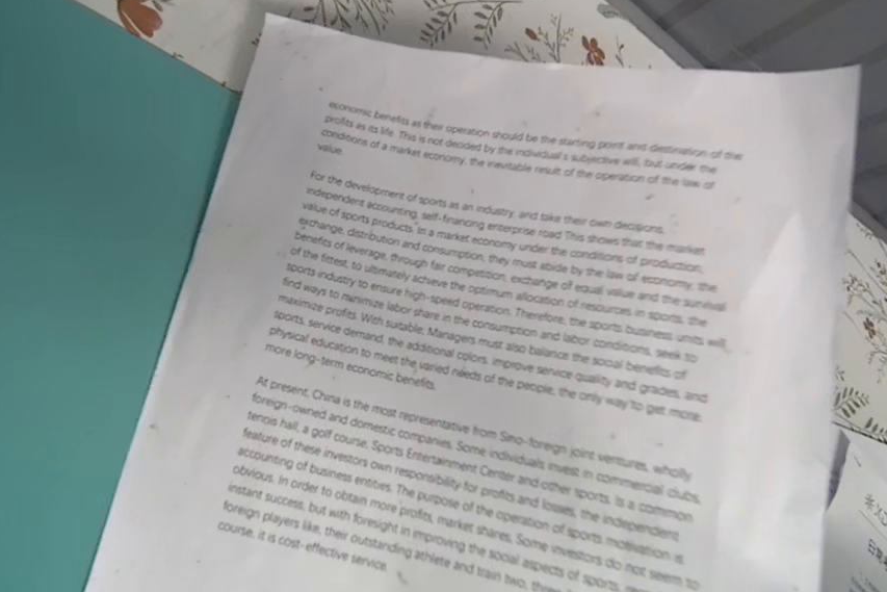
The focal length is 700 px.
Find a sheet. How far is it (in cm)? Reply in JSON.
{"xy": [486, 434], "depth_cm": 22.4}
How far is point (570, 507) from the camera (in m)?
0.21
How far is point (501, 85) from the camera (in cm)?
26.4
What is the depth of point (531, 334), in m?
0.23
